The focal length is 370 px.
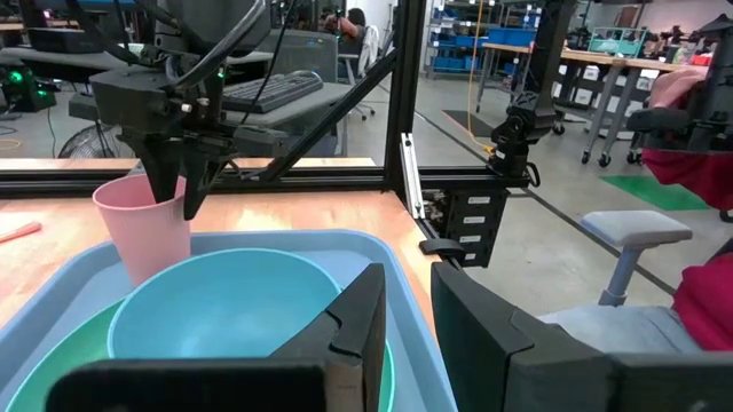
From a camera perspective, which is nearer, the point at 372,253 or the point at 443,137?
the point at 372,253

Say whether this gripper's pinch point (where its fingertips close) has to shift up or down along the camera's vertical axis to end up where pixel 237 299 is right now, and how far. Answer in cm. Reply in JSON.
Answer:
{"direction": "down", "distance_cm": 5.7}

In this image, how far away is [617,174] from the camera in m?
3.436

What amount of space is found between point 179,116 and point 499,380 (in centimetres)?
30.3

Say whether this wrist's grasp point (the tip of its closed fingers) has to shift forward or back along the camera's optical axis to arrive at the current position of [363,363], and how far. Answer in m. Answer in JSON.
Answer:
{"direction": "back", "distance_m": 0.050}

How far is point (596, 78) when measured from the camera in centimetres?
419.2

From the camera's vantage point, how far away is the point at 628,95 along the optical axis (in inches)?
139.37

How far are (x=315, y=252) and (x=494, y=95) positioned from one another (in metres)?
5.574

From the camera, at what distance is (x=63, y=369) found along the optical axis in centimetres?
27.1

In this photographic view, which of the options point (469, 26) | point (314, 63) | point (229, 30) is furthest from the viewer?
point (469, 26)

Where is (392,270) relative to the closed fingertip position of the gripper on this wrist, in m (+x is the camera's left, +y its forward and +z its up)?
(-0.016, 0.311, -0.050)

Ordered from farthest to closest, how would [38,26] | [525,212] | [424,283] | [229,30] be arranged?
[525,212] → [38,26] → [424,283] → [229,30]

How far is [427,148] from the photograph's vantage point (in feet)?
11.487

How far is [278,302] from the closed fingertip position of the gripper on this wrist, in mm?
233

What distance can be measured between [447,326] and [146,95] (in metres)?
0.262

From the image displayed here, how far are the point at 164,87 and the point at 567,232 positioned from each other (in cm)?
252.9

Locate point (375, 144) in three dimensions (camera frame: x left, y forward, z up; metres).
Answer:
(-0.049, 3.148, 0.553)

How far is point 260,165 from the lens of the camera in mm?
728

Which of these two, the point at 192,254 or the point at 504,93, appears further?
the point at 504,93

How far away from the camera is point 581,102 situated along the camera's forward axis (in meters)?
4.609

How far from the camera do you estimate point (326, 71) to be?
2209 millimetres

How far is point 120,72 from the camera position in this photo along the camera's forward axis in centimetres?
28.1

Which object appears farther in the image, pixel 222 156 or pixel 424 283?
pixel 424 283

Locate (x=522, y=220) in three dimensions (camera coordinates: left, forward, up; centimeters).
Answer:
(-102.7, 247.7, -6.9)

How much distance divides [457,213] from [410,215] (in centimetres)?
17.2

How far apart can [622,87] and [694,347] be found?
12.951 ft

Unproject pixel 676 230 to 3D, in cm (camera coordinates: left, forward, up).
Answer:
(-59.2, 70.8, -4.0)
